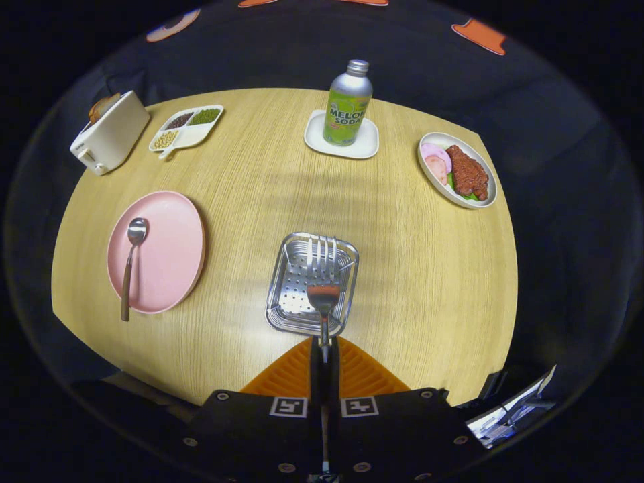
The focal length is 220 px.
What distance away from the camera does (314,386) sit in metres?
0.078

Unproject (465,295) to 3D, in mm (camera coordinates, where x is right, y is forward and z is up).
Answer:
(243, 303, -102)

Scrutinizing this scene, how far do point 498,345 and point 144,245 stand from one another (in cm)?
68.1

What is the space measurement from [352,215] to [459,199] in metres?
0.192

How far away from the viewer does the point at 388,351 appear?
0.888ft

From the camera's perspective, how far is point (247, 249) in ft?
0.990

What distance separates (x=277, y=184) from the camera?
33.2 cm

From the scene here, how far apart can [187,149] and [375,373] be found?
1.581 ft

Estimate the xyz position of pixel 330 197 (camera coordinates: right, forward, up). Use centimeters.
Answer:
(1.3, 33.2, 7.8)

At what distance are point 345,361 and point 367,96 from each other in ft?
1.119

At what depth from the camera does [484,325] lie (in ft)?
0.946

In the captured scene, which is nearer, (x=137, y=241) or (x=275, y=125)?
(x=137, y=241)

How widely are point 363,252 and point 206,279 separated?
23.4cm

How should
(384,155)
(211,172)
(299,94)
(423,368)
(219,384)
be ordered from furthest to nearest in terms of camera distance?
(299,94)
(384,155)
(211,172)
(423,368)
(219,384)

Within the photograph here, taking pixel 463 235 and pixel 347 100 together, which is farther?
pixel 463 235

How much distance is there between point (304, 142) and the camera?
362 millimetres

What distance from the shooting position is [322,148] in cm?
35.3

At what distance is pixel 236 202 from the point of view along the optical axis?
1.046 ft

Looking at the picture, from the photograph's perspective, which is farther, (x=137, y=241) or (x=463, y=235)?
(x=463, y=235)

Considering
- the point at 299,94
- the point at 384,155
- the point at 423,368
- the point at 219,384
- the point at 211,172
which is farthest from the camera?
the point at 299,94

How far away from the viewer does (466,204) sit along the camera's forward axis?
0.321 metres

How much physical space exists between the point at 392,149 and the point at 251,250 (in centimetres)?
32.2

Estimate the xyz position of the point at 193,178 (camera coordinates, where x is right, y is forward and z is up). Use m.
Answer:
(-0.225, 0.325, 0.130)
